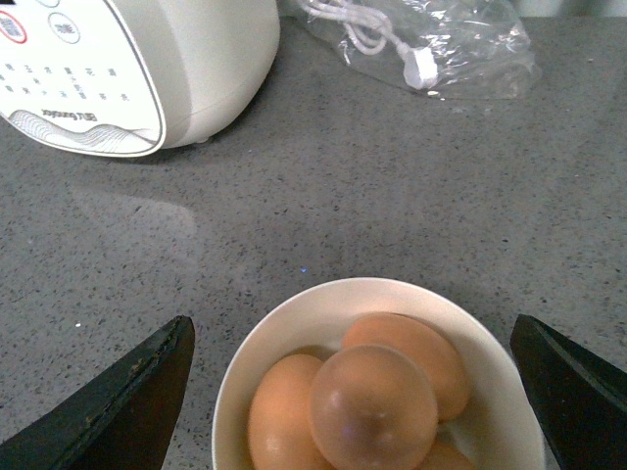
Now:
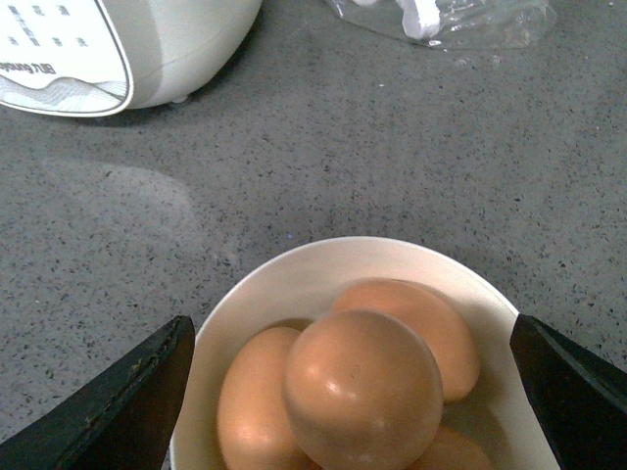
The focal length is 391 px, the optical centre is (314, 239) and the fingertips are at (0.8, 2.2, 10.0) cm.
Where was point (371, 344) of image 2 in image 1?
[381, 373]
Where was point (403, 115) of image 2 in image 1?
[404, 159]
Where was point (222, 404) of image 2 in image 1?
[253, 420]
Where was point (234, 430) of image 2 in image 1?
[264, 442]
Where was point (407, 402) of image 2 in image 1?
[409, 421]
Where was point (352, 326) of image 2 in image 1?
[364, 359]
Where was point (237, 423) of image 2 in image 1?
[266, 436]
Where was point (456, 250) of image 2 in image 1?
[450, 285]
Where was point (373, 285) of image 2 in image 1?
[379, 319]
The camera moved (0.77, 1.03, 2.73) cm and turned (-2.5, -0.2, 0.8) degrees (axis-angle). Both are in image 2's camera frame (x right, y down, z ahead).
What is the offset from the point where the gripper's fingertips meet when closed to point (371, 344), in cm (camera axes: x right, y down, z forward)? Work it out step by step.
In image 1: (381, 373)
Lens distortion: small
Without the rotation = (381, 373) rotated by (2.5, 0.2, -0.8) degrees = (383, 353)
Parallax in x = 383 − 371 = 12 px
Pixels from centre = 383 − 314 = 69 px
Depth = (focal length × move right − pixels from centre × move ahead) / parallax = (391 × 0.77 − 69 × 2.73) / 12 = (301.07 − 188.37) / 12 = 112.7 / 12 = 9.4 cm
Right of the camera = (x − centre x) × depth / focal length = (371 − 314) × 9.4 / 391 = 1.4 cm
Down from the camera = (y − centre y) × depth / focal length = (344 − 239) × 9.4 / 391 = 2.5 cm
Offset = (right, down, depth) − fingertips = (1.4, 2.5, 9.4) − (0.8, 2.2, 10.0) = (0.6, 0.3, -0.6) cm
Is that point where the fingertips would close? yes
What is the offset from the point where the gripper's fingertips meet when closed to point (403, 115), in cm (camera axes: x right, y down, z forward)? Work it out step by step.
In image 1: (404, 159)
Lens distortion: small
Without the rotation = (404, 159) rotated by (2.5, 0.2, -0.8) degrees = (405, 140)
Parallax in y = 140 − 115 = 25 px
Pixels from centre = 140 − 239 = -99 px
Depth = (focal length × move down − pixels from centre × move ahead) / parallax = (391 × 1.03 − (-99) × 2.73) / 25 = (402.73 − (-270.27)) / 25 = 673 / 25 = 26.9 cm
Right of the camera = (x − centre x) × depth / focal length = (403 − 314) × 26.9 / 391 = 6.1 cm
Down from the camera = (y − centre y) × depth / focal length = (115 − 239) × 26.9 / 391 = -8.5 cm
Offset = (right, down, depth) − fingertips = (6.1, -8.5, 26.9) − (0.8, 2.2, 10.0) = (5.3, -10.7, 16.9) cm
Is that point where the fingertips would close? no
